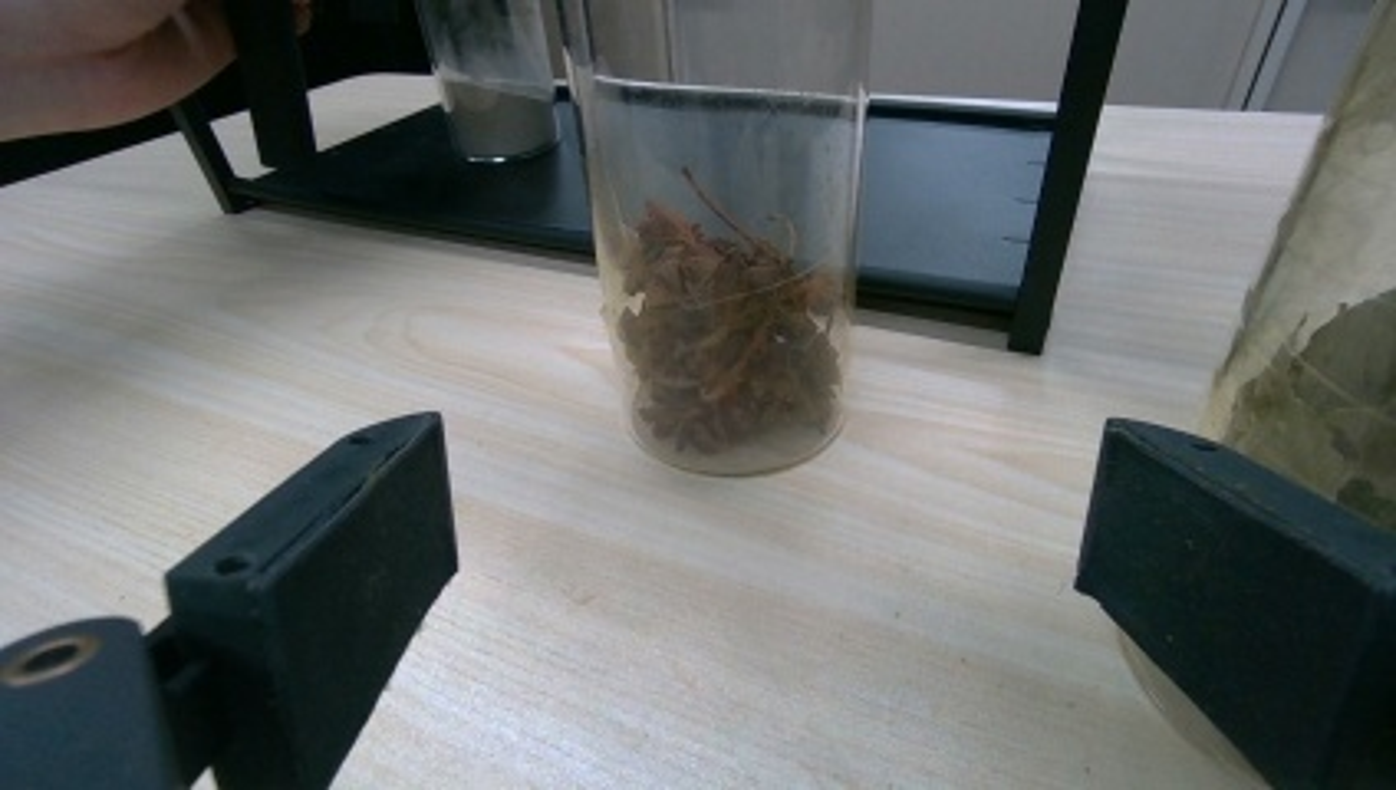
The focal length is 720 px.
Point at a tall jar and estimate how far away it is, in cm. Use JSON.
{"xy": [719, 83], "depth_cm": 13.6}
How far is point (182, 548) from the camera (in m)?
0.180
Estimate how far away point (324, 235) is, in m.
0.339
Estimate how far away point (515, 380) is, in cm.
23.0
